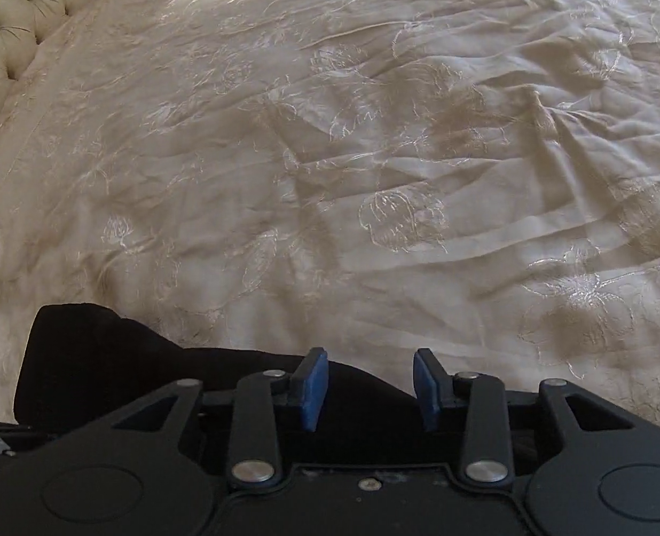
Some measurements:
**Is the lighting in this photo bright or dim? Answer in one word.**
Dim

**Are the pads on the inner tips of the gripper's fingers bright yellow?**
No, the pads on the gripper's fingertips are blue.

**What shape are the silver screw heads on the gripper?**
The silver screw heads are round.

**What's nearer the camera in this picture, pixel (302, 392) or pixel (363, 179)?**
pixel (302, 392)

**Distance of the bare bedspread at pixel (414, 150) from the lens, in centimeters? Roughly is fine. Just the number.**
27

